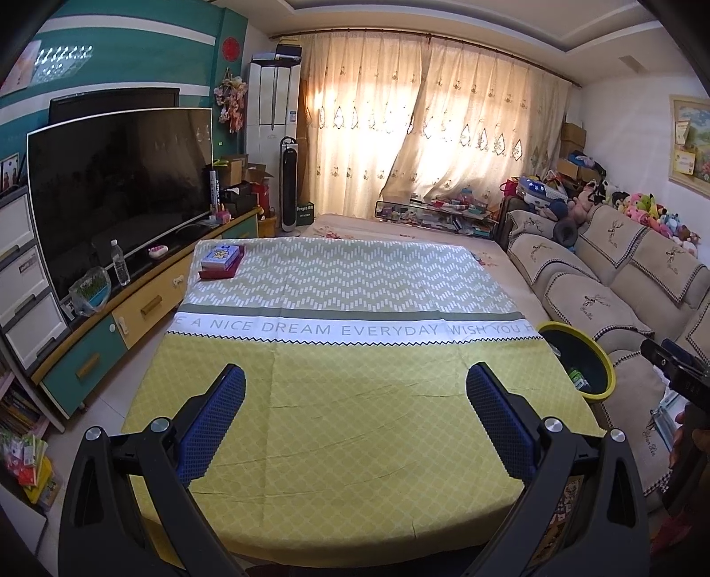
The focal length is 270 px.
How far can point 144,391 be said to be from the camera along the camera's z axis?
237 millimetres

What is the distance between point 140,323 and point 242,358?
4.023ft

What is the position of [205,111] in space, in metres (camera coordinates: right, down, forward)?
(-1.069, -1.320, 1.452)

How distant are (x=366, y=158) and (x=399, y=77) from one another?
1.006 metres

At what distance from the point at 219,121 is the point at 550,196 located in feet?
9.833

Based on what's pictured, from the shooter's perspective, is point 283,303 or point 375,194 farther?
point 375,194

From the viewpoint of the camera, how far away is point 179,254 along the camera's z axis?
132.9cm

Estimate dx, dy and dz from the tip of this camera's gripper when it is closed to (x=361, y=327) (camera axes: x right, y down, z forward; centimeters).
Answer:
(1.3, 1.4, 25.2)

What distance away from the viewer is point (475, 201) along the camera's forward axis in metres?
2.606

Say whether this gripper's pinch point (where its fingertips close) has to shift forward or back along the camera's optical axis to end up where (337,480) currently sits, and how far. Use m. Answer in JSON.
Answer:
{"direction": "forward", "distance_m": 0.068}

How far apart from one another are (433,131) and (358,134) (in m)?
0.797

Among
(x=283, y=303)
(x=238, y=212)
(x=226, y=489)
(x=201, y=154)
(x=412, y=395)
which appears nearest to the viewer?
(x=226, y=489)

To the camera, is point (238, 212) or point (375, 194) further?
point (375, 194)

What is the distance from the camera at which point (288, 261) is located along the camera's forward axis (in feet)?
1.758

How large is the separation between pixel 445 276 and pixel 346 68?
2827 mm

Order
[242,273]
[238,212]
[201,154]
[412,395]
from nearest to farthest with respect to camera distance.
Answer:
1. [412,395]
2. [242,273]
3. [201,154]
4. [238,212]

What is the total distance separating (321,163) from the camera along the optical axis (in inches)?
108.05

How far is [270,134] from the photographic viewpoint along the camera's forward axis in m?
2.202

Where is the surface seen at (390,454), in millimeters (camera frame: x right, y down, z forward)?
(36, 153, 223)

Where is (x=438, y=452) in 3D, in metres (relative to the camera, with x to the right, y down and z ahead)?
(0.084, 0.156, 0.225)

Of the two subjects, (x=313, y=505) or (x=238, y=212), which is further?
(x=238, y=212)

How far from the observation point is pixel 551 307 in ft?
4.244

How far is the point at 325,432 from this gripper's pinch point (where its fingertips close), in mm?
152

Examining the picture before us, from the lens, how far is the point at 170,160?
133.6 cm

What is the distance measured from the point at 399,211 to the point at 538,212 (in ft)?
4.589

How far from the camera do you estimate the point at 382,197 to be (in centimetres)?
284.7

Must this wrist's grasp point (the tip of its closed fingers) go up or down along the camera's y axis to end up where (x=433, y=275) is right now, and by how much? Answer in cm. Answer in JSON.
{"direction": "up", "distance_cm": 6.8}
